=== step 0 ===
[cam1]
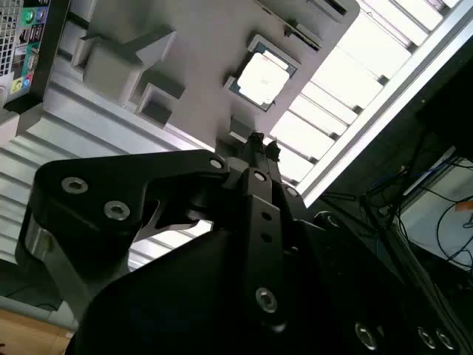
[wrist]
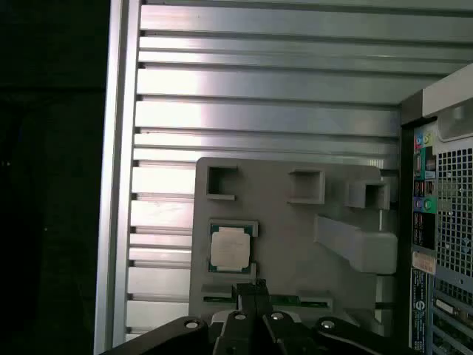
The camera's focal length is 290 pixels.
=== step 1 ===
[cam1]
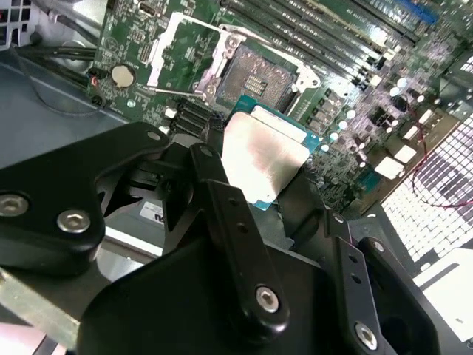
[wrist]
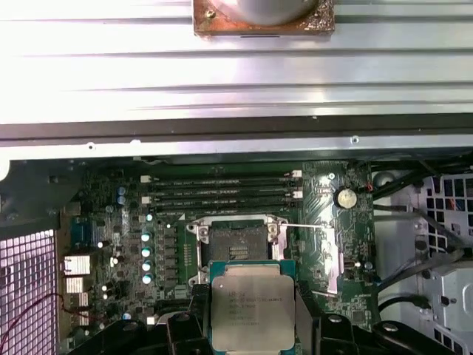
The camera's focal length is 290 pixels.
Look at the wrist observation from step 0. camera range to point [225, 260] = 0.327 metres.
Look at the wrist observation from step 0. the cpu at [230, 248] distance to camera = 0.327 metres.
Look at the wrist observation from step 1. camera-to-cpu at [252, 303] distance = 0.150 metres.
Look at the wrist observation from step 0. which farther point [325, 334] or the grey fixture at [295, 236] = The grey fixture at [295, 236].
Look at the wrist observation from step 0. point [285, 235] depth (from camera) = 0.342 metres.
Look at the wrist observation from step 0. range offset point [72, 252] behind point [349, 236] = 0.956 metres.
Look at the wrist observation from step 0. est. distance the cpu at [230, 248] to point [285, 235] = 0.067 metres.
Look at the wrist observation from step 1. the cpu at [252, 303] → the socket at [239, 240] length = 0.147 metres.
